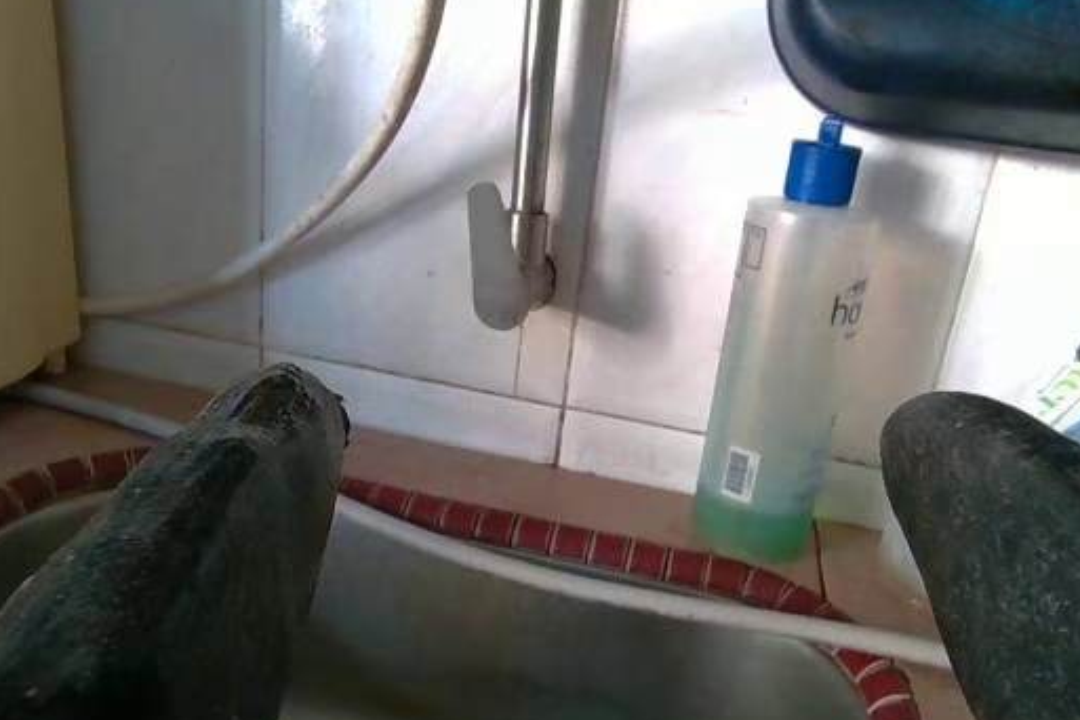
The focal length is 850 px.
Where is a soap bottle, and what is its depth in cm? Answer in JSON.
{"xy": [798, 293], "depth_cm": 37.5}
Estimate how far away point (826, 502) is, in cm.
45.9
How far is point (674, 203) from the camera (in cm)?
44.0
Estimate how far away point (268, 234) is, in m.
0.494
